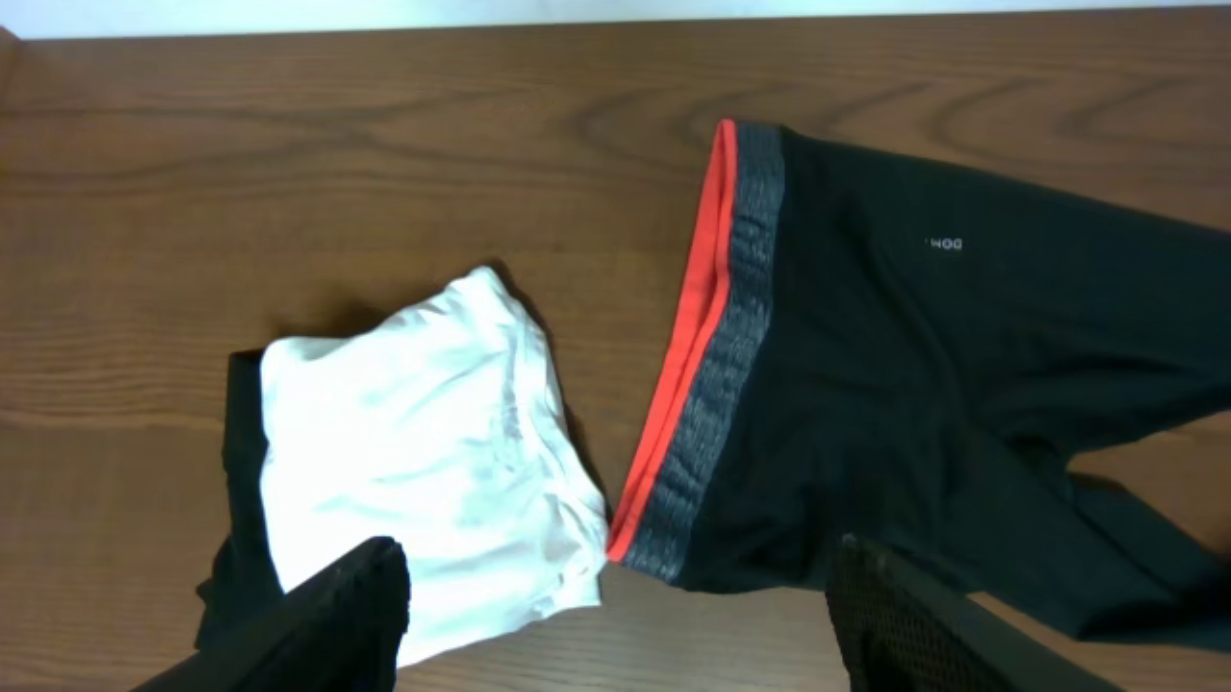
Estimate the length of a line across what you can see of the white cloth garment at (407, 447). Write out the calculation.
Physical span ≈ 20.6 cm
Edges: (367, 334), (476, 640)
Span in pixels = sqrt((476 - 367)^2 + (640 - 334)^2) = 325 px
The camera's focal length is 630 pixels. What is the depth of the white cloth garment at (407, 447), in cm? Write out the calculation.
Distance from the camera = focal length * physical span / span in pixels = 630 * 20.6 / 325 = 39.9 cm
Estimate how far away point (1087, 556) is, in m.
0.412
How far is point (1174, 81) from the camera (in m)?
0.492
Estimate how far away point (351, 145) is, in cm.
52.8
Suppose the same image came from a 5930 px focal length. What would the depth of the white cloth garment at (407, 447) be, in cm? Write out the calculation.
Distance from the camera = focal length * physical span / span in pixels = 5930 * 20.6 / 325 = 375.9 cm
